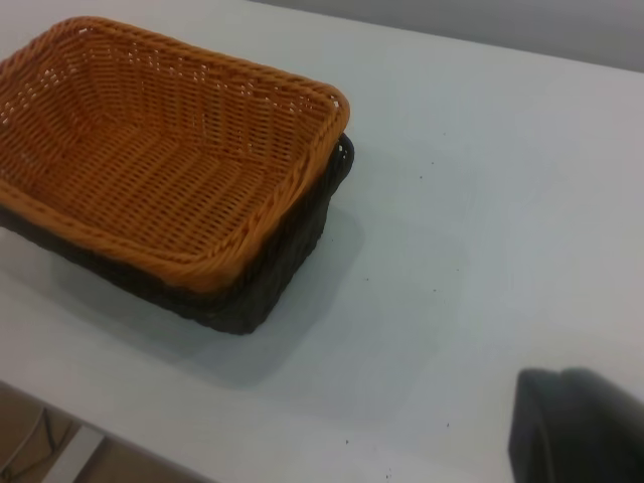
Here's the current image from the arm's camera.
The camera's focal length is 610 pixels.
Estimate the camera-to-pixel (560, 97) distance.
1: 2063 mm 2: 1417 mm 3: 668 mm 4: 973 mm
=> 3: 668 mm
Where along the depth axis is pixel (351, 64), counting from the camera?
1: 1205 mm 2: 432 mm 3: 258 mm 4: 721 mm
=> 4: 721 mm
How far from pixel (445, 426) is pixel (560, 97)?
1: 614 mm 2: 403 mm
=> 2: 403 mm
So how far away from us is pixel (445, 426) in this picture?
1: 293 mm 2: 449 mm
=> 2: 449 mm
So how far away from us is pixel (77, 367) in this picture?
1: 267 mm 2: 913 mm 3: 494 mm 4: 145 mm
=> 3: 494 mm
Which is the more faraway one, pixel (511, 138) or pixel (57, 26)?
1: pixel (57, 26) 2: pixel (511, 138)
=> 2: pixel (511, 138)
